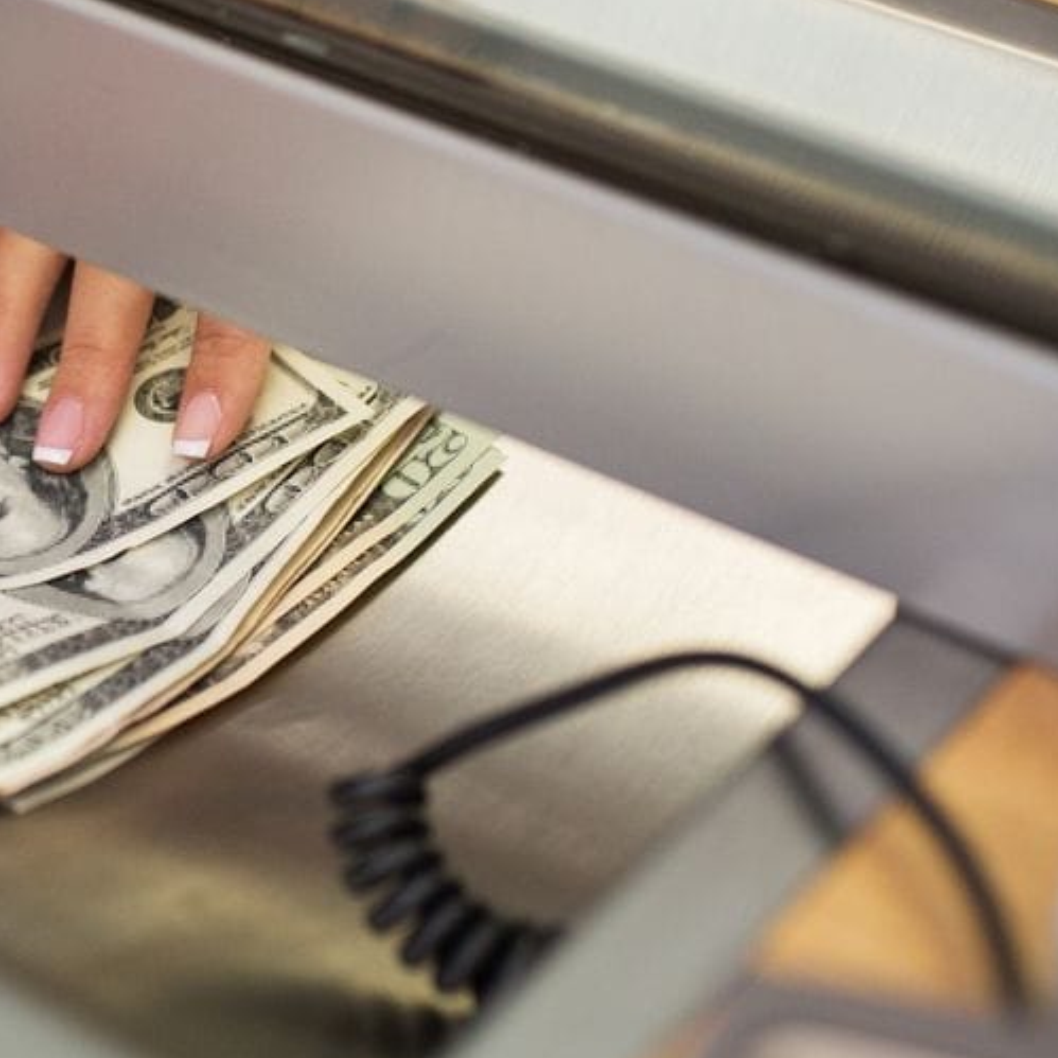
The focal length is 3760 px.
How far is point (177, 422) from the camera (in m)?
0.724
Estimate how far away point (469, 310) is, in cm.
63.2
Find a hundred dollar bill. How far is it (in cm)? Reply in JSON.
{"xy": [26, 622], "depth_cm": 69.0}
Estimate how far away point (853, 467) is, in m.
0.601
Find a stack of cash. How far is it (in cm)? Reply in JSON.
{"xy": [45, 567], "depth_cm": 70.6}
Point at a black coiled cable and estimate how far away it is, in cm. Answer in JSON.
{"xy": [509, 942], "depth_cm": 60.3}
